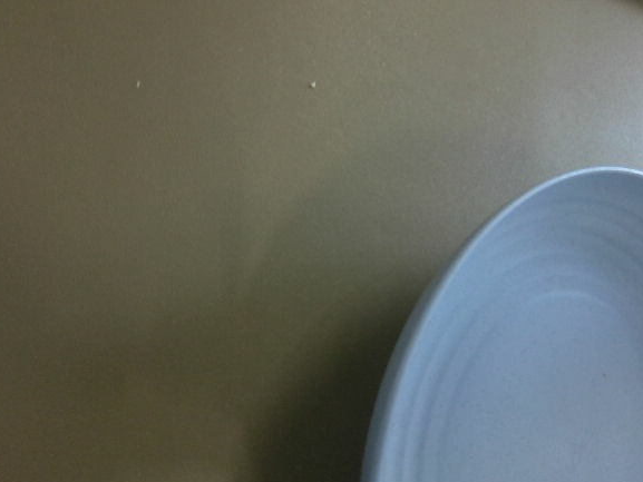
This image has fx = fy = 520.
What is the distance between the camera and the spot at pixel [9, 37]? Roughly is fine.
Somewhere near 0.17 metres.

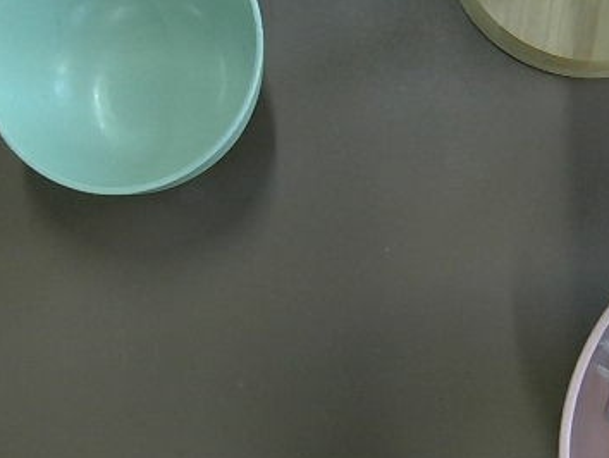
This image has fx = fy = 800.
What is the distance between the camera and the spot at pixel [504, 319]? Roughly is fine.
Somewhere near 0.39 metres.

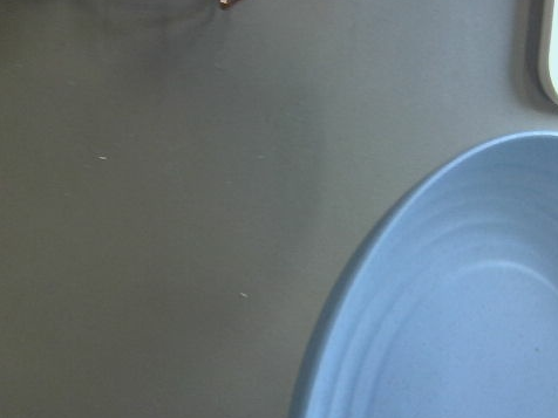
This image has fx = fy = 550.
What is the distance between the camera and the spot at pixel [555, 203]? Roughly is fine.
Somewhere near 0.23 metres.

